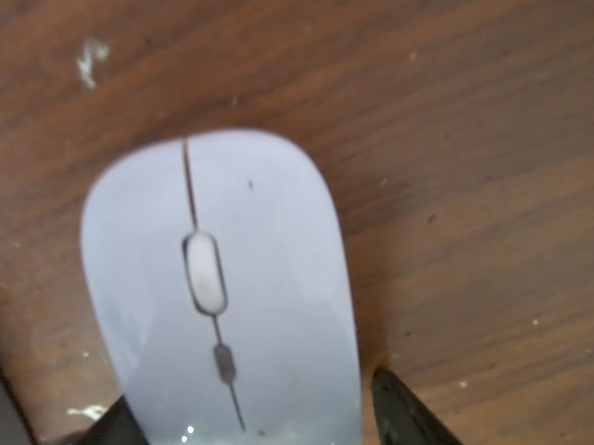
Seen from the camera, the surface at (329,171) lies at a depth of 7.3 centimeters.
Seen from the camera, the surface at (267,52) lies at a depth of 6.3 centimeters.
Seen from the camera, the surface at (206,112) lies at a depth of 6.5 centimeters.
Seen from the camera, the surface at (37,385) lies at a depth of 8.5 centimeters.
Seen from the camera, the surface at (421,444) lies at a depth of 7.1 centimeters.
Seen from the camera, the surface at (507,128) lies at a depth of 7.5 centimeters.
